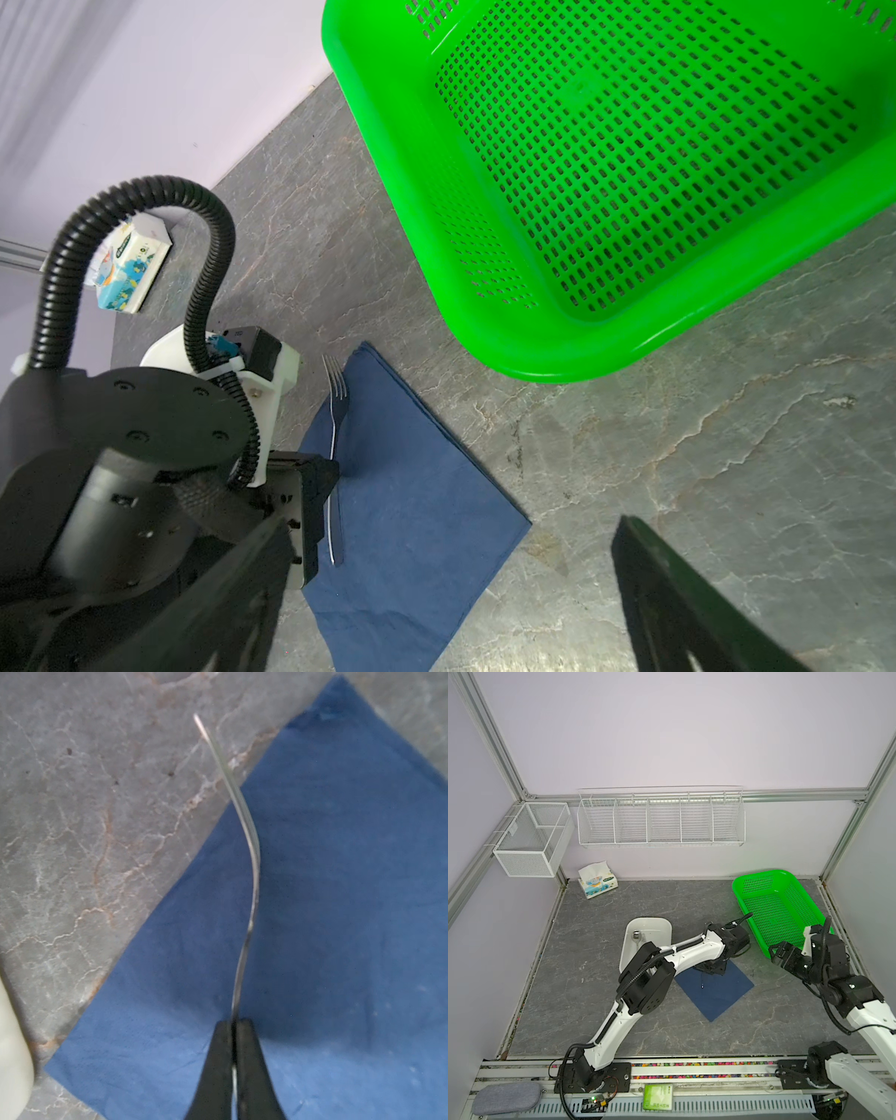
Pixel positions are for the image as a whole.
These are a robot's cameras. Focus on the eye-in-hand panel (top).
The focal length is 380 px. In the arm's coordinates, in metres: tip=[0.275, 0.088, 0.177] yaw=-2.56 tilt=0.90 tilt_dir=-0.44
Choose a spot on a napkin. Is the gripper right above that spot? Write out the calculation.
Napkin: at (419, 524)
Going straight down, the gripper lands at: (596, 474)
Offset right in the picture ≈ -0.130 m
Offset up in the picture ≈ -0.040 m
Picture right, in the arm's axes = (cos(yaw), sin(yaw)) = (cos(-2.56), sin(-2.56)) = (-0.836, -0.549)
Picture up, in the arm's axes = (-sin(yaw), cos(yaw)) = (0.549, -0.836)
Move = offset right * picture right + offset up * picture up = -0.130 * (-0.836, -0.549) + (-0.040) * (0.549, -0.836) = (0.087, 0.105) m
Target = tip + move = (0.275, 0.088) + (0.087, 0.105) = (0.362, 0.193) m
Length of the move = sqrt(0.087^2 + 0.105^2) = 0.136 m
Lined up (within 0.02 m)? 0.136 >= 0.02, so no
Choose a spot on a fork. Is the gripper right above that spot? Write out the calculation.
Fork: at (334, 407)
Going straight down, the gripper lands at: (596, 474)
Offset right in the picture ≈ -0.229 m
Offset up in the picture ≈ 0.044 m
Picture right, in the arm's axes = (cos(yaw), sin(yaw)) = (cos(-2.56), sin(-2.56)) = (-0.836, -0.549)
Picture up, in the arm's axes = (-sin(yaw), cos(yaw)) = (0.549, -0.836)
Move = offset right * picture right + offset up * picture up = -0.229 * (-0.836, -0.549) + 0.044 * (0.549, -0.836) = (0.216, 0.089) m
Target = tip + move = (0.275, 0.088) + (0.216, 0.089) = (0.491, 0.177) m
Length of the move = sqrt(0.216^2 + 0.089^2) = 0.234 m
Lined up (within 0.02 m)? 0.234 >= 0.02, so no
